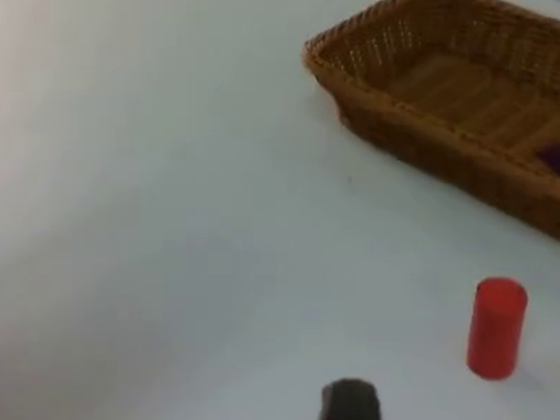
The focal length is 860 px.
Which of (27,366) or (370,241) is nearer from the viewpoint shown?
(27,366)

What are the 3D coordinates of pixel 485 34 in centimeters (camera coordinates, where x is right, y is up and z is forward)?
(18.2, 15.5, 76.2)

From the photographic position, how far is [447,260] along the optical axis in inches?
23.45

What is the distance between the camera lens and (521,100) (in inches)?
28.97

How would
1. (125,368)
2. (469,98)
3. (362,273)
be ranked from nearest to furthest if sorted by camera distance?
(125,368) < (362,273) < (469,98)

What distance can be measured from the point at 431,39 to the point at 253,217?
27.7 centimetres

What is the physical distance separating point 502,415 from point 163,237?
26.6 cm

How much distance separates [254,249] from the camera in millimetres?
611

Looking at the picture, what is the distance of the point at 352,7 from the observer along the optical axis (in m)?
0.893

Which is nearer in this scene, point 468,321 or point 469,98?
point 468,321

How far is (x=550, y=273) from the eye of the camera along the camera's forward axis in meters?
0.583

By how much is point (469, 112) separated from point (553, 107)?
0.071m

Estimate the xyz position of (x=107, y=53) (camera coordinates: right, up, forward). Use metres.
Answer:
(-0.166, 0.151, 0.834)

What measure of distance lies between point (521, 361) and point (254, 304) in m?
0.172

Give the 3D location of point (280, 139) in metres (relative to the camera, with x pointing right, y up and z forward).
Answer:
(0.000, 0.058, 0.714)

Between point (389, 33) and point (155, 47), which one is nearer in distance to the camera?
point (389, 33)

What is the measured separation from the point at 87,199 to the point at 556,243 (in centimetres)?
34.6

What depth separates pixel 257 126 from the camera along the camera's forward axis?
2.392 feet

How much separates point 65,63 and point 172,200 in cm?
24.1

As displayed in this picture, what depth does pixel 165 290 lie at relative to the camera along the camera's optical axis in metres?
0.582

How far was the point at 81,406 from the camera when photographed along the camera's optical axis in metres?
0.511

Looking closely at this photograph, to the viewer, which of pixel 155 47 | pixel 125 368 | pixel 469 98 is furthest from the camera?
pixel 155 47

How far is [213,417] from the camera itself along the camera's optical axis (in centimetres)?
50.1
